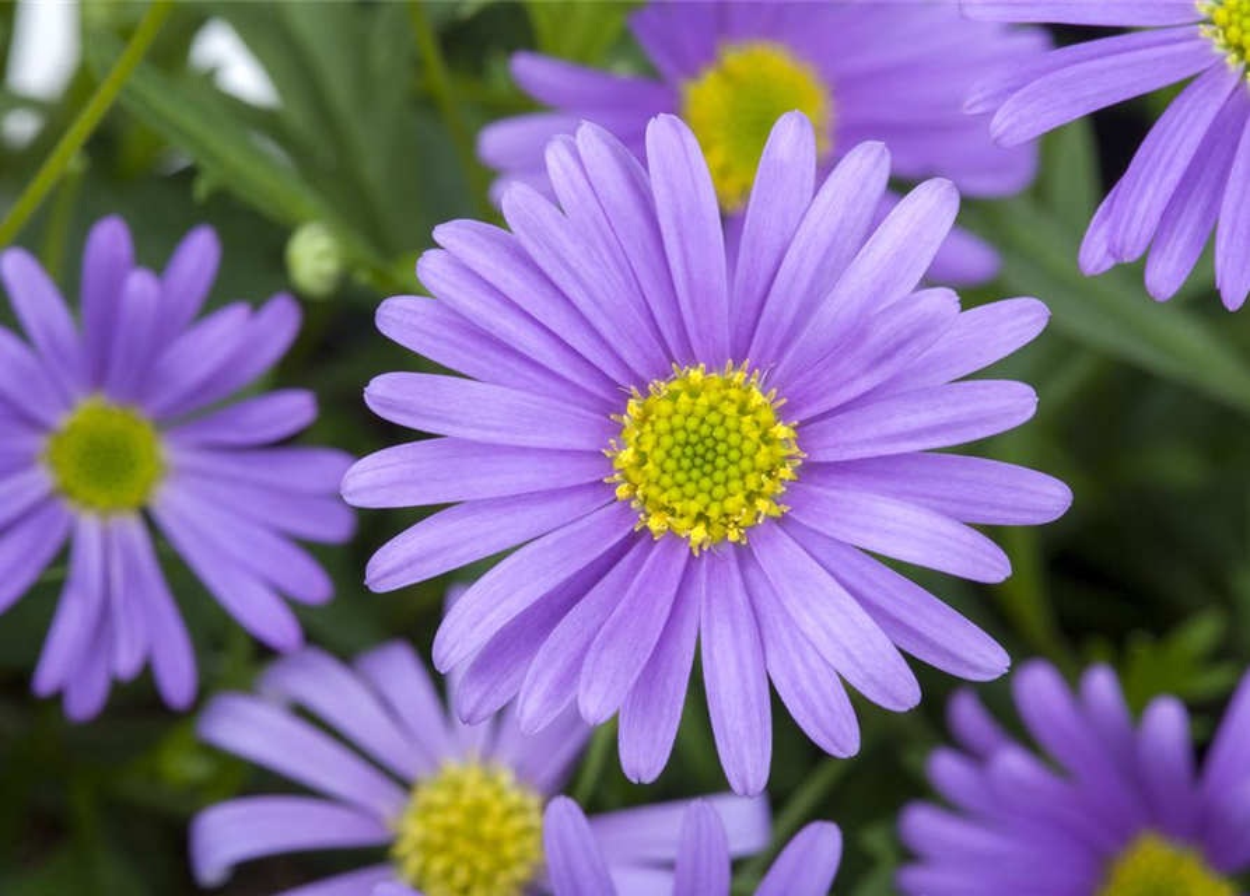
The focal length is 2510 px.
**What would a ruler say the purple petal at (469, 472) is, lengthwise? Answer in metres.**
0.011 m

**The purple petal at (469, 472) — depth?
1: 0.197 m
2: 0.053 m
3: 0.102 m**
3

